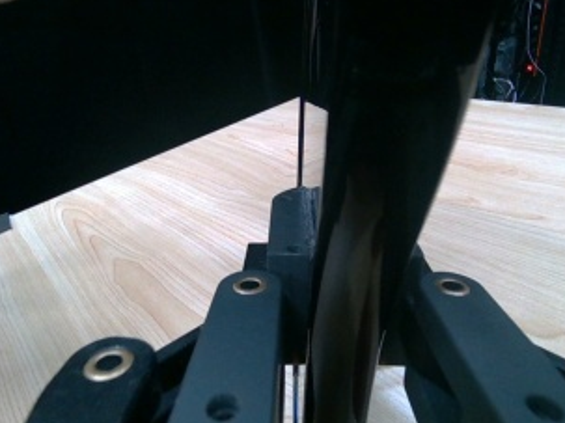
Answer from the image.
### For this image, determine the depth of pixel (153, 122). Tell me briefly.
Pixel (153, 122) appears at a camera distance of 115.5 centimeters.

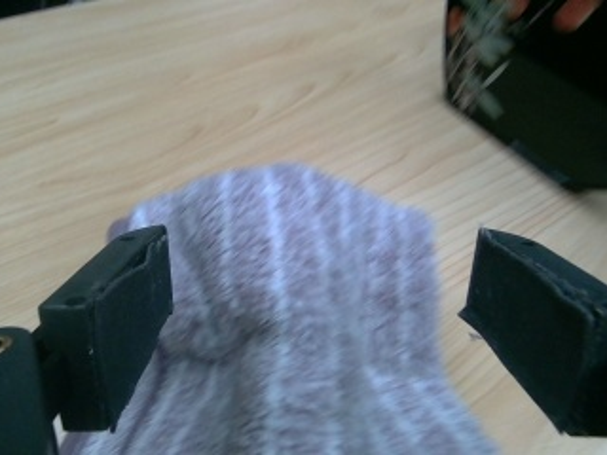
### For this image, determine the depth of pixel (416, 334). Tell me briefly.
Pixel (416, 334) appears at a camera distance of 17.5 centimeters.

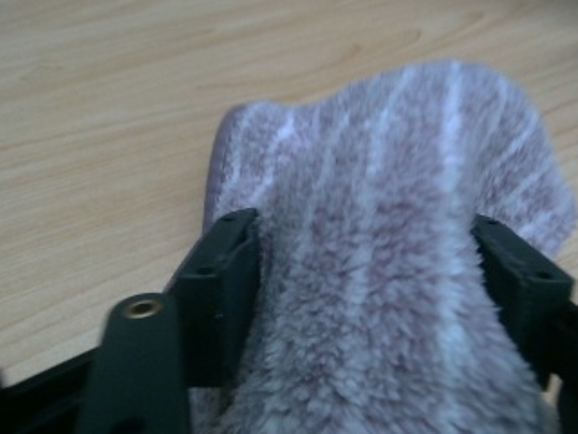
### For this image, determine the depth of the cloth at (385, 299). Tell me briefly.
The cloth at (385, 299) appears at a camera distance of 6.8 centimeters.

